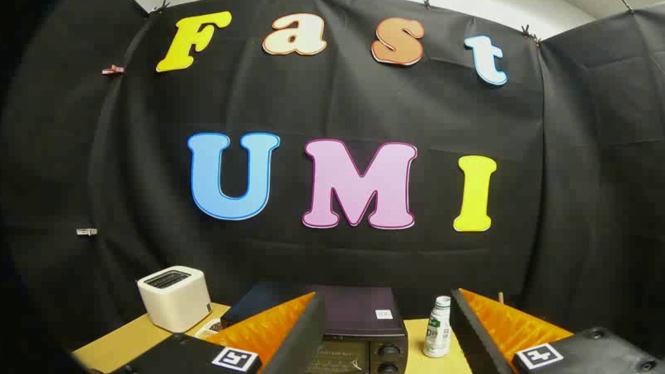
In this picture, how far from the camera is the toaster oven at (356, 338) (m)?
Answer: The depth is 0.374 m.
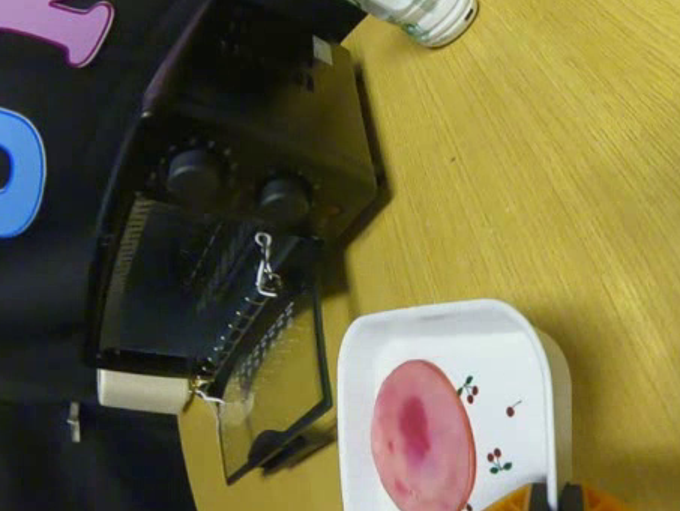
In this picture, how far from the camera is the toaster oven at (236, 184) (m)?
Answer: The depth is 0.322 m.
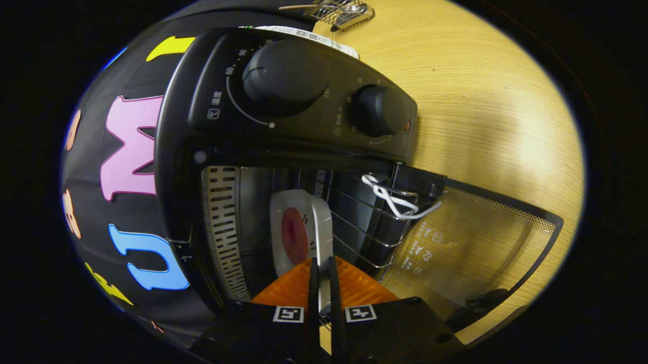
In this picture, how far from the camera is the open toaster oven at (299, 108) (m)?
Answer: The depth is 0.072 m.
